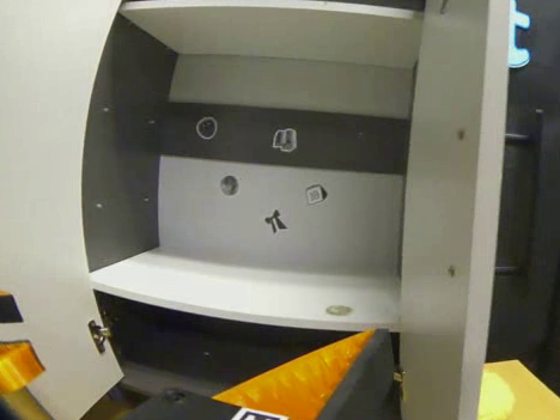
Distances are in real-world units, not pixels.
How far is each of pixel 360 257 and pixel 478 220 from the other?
51.5cm

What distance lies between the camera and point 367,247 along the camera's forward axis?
0.67 meters

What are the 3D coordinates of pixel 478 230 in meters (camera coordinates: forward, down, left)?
(0.174, 0.013, -0.099)

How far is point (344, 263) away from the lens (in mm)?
687

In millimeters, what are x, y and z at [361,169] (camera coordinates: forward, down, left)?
(654, -81, -144)

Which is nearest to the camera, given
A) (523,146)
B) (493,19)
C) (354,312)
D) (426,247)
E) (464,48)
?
(493,19)

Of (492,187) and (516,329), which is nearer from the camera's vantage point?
(492,187)

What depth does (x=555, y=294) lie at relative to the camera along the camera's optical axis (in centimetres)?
93.3

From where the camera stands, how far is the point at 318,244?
690mm

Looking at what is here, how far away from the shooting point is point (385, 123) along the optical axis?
0.64m

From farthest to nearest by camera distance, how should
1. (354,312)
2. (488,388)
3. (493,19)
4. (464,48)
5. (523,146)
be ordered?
(523,146) → (488,388) → (354,312) → (464,48) → (493,19)

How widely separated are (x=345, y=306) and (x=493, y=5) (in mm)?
457

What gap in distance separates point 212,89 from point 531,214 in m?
0.92

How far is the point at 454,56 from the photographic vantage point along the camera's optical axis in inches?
9.11

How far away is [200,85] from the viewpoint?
2.293 feet

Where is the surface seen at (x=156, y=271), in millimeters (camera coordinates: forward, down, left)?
(617, 115, 221)

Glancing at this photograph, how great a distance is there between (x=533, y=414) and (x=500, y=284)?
1.622 feet

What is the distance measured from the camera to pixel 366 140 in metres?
0.65

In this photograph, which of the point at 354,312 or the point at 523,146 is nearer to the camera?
the point at 354,312

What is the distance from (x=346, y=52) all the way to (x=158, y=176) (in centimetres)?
44.4

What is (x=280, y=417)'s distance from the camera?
9.1 centimetres

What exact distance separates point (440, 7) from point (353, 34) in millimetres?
219

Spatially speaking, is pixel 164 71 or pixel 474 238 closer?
pixel 474 238
